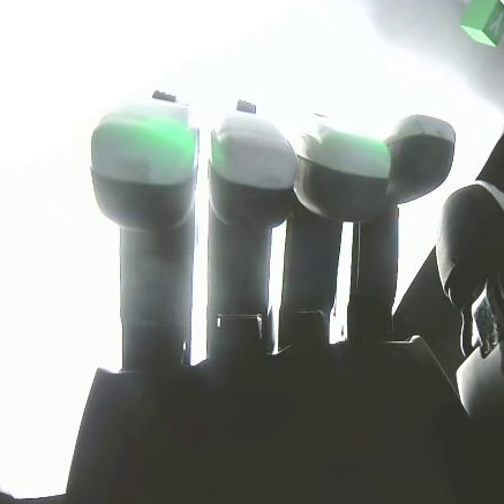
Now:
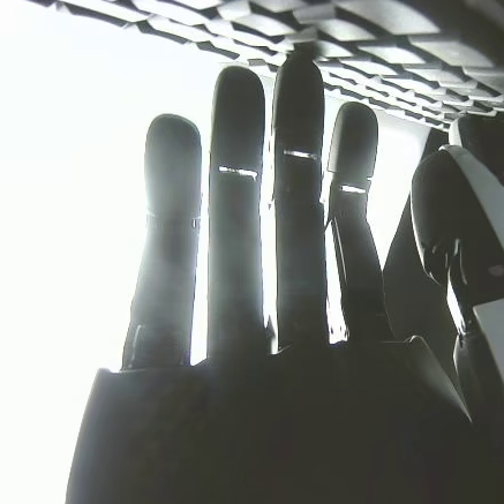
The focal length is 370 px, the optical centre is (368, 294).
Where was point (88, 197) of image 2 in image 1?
[220, 81]
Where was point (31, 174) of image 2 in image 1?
[181, 43]
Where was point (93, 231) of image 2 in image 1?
[214, 114]
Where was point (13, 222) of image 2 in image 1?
[151, 83]
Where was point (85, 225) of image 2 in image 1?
[209, 107]
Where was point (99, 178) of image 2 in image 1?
[235, 66]
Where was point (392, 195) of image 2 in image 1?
[467, 165]
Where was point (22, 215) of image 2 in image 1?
[161, 79]
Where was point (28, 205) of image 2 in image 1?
[168, 72]
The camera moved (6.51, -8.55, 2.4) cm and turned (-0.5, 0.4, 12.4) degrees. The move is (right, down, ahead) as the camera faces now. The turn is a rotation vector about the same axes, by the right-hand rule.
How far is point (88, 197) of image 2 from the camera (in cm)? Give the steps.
In image 1: (220, 81)
Lens distortion: too large to triangulate
Depth by eye ≈ 31.8 cm
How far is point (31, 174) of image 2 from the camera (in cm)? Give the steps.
In image 1: (181, 43)
Lens distortion: too large to triangulate
Depth by eye ≈ 28.6 cm
